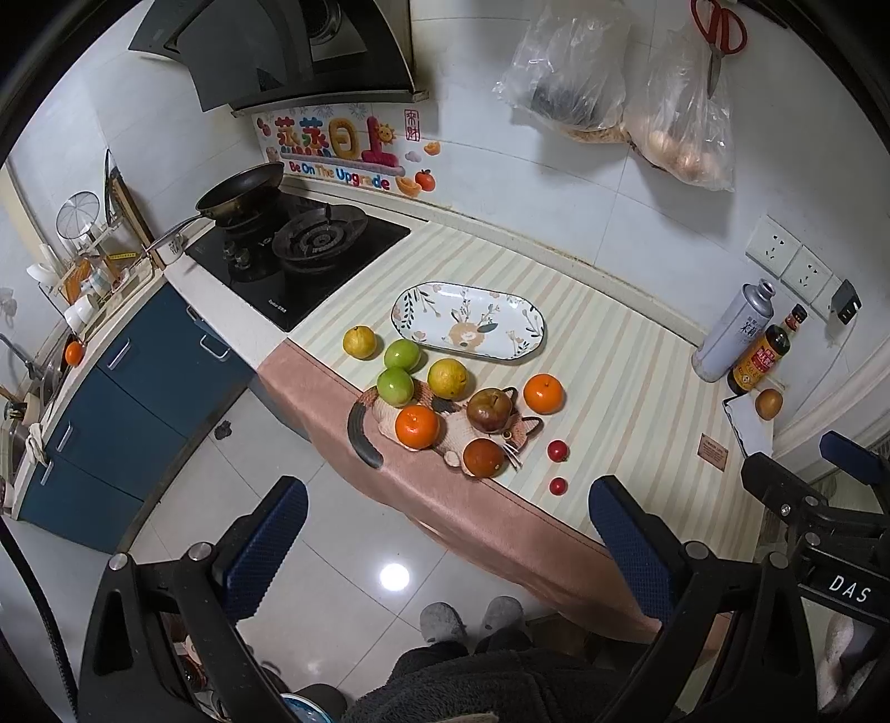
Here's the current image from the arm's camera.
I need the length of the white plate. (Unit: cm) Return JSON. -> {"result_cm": 28.2}
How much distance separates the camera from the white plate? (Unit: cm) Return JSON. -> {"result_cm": 63.3}
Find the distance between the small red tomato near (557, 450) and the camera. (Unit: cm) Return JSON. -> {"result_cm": 47.6}
